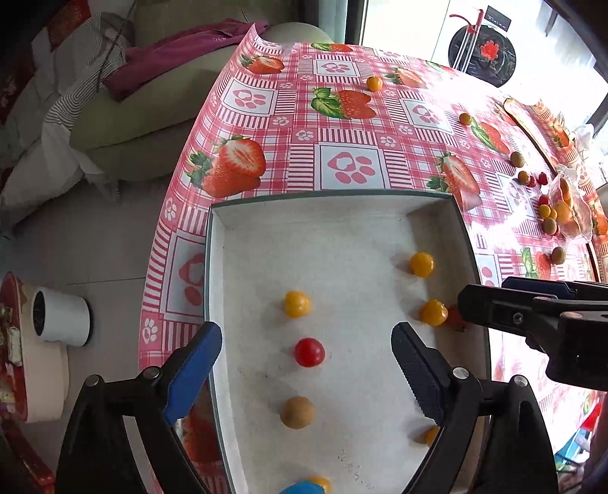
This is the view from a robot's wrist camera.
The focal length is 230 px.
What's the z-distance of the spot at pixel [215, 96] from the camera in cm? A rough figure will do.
approx. 21 cm

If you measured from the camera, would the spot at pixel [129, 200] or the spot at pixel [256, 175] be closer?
the spot at pixel [256, 175]

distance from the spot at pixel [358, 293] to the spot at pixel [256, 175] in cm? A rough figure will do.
approx. 15 cm

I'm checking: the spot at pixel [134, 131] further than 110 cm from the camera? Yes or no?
no

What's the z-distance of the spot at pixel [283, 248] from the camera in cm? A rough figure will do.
approx. 19 cm

